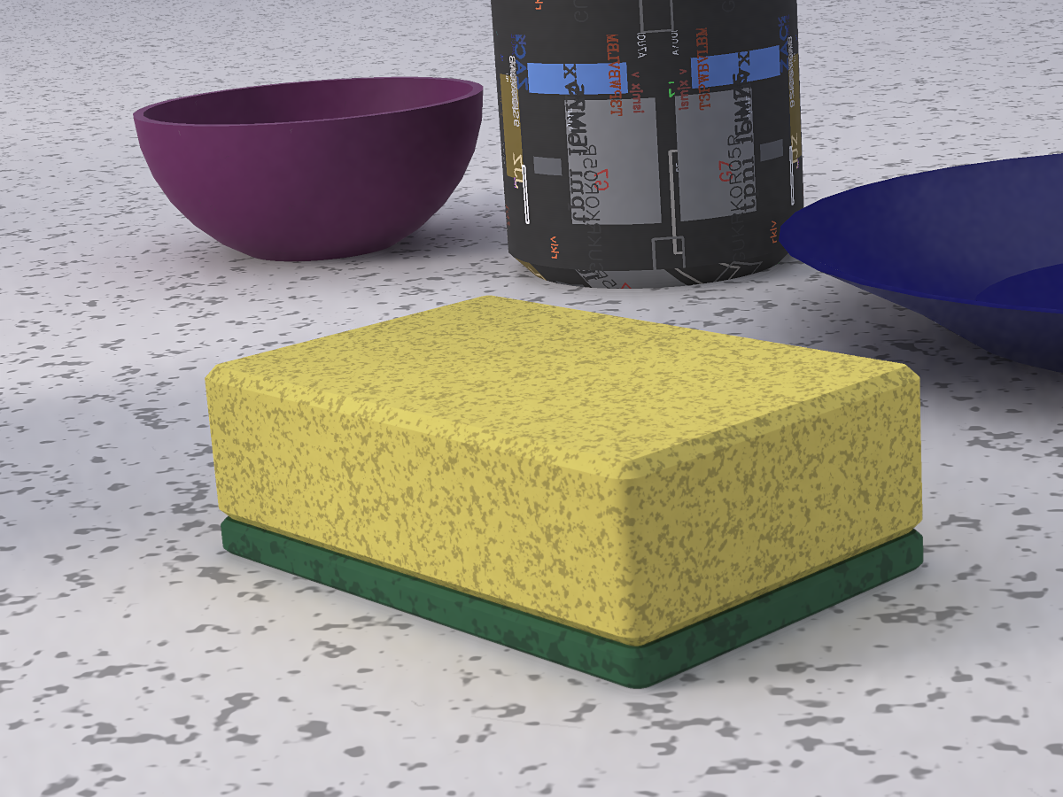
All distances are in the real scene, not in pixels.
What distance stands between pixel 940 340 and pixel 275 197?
0.200m

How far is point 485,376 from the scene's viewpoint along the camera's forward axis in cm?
34.6

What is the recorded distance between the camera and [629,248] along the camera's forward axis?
21.63 inches

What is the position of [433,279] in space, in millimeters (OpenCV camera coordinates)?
(-26, -32, 587)

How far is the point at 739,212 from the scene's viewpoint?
55.2 centimetres

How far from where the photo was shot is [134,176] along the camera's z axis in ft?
2.646

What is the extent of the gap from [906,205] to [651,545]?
0.266 meters

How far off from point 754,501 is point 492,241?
332 mm

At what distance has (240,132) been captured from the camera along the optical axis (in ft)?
1.927

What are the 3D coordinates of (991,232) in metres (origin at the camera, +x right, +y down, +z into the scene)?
(0.115, -0.041, 0.543)

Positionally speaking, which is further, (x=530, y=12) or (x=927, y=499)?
(x=530, y=12)

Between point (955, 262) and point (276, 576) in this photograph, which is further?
point (955, 262)

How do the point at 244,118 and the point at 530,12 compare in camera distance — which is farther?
the point at 244,118

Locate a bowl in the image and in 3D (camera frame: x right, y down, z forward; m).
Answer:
(314, 163), at (-0.059, -0.064, 0.589)

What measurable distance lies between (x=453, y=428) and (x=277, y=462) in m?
0.045

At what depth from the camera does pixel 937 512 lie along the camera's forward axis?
369 mm

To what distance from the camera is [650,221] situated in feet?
1.794

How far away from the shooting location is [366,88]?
679 mm
